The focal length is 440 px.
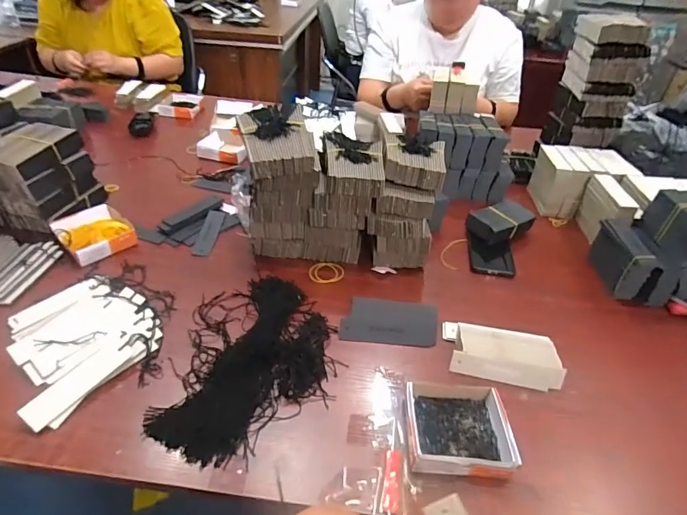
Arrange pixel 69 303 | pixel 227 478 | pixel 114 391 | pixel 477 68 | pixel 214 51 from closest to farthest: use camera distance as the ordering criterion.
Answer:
pixel 227 478 → pixel 114 391 → pixel 69 303 → pixel 477 68 → pixel 214 51

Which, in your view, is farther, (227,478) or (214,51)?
(214,51)

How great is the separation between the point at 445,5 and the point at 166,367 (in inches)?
47.42

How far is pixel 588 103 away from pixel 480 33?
0.528 metres

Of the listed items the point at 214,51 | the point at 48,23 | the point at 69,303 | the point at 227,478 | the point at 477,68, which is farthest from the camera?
the point at 214,51

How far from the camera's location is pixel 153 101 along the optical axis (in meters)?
1.264

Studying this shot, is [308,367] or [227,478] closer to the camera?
[227,478]

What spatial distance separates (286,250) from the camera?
76.5cm

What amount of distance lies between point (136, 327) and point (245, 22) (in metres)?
2.000

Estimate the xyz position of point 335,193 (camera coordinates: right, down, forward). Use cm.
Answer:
(-1.3, -9.9, 67.6)

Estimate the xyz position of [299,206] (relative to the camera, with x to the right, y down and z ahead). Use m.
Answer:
(-0.072, -0.083, 0.712)

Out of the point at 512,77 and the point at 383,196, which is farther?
the point at 512,77

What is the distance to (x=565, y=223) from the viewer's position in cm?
92.6

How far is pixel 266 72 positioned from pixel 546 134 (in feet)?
4.876

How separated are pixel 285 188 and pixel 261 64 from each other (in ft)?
5.427

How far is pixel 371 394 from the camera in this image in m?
0.551

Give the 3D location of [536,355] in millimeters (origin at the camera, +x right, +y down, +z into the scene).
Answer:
(252, 128, 572)

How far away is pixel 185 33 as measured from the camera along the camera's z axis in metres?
1.936

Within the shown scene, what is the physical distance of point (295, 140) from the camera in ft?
2.128

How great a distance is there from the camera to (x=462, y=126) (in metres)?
0.928

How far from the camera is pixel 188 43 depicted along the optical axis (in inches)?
76.34

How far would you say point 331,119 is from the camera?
115.4 cm

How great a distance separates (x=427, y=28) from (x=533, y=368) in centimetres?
114.5
